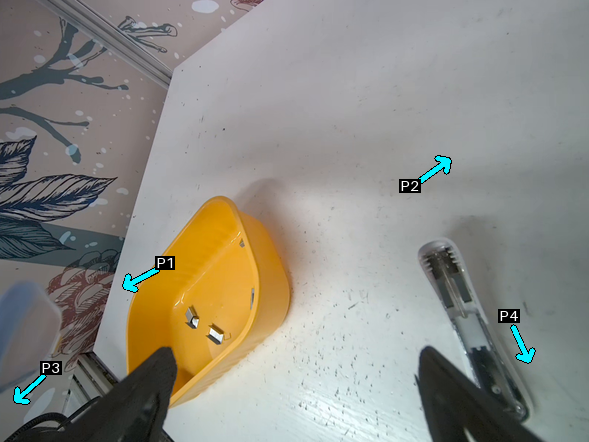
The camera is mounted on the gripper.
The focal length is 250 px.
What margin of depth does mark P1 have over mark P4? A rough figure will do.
roughly 38cm
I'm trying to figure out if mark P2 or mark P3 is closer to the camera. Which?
mark P2
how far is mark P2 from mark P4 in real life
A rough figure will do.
roughly 14cm
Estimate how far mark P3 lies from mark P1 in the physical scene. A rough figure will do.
roughly 30cm
